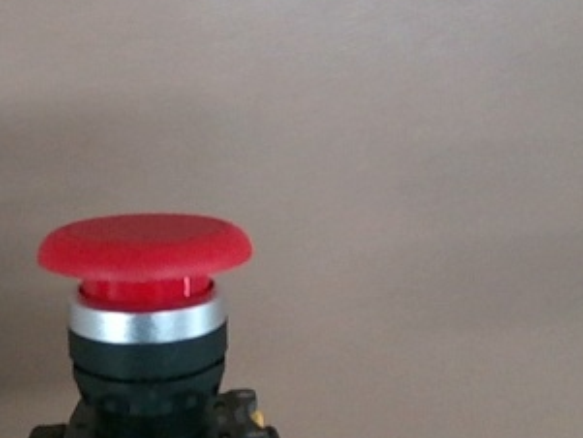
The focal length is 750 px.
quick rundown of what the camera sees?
A mushroom-style push button with a red cap sits at the lower left, with a silver collar and a black body below it. The bottom of the body is cut off by the frame edge, and a small yellow bit shows near its lower right. The rest is a plain, blurry greyish-beige background.
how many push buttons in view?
Just one
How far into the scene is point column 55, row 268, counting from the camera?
0.124 m
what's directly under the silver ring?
The black body
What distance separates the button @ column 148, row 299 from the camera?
0.126 m
